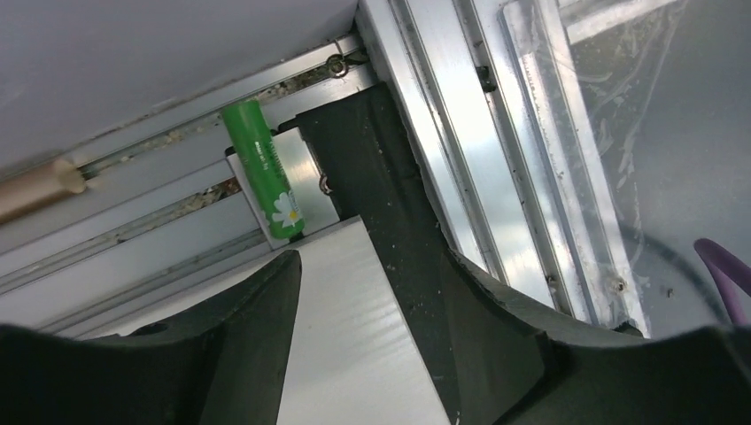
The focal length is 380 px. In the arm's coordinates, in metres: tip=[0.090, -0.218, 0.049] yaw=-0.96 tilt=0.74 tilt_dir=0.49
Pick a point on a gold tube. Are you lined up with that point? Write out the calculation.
Gold tube: pixel (53, 181)
Where the gripper would land if lowered vertically: (361, 236)
Gap right in the image ≈ -0.141 m
Gap up in the image ≈ 0.027 m
Image right, in the arm's axes = (cos(yaw), sin(yaw)) = (cos(-0.96), sin(-0.96)) = (0.574, -0.819)
Image up, in the arm's axes = (-sin(yaw), cos(yaw)) = (0.819, 0.574)
Move = gap right * image right + gap up * image up = -0.141 * (0.574, -0.819) + 0.027 * (0.819, 0.574) = (-0.059, 0.131) m
New position = tip + move = (0.090, -0.218) + (-0.059, 0.131) = (0.031, -0.087) m
Length of the move = sqrt((-0.059)^2 + 0.131^2) = 0.144 m
Lined up (within 0.02 m)? 0.144 >= 0.02, so no
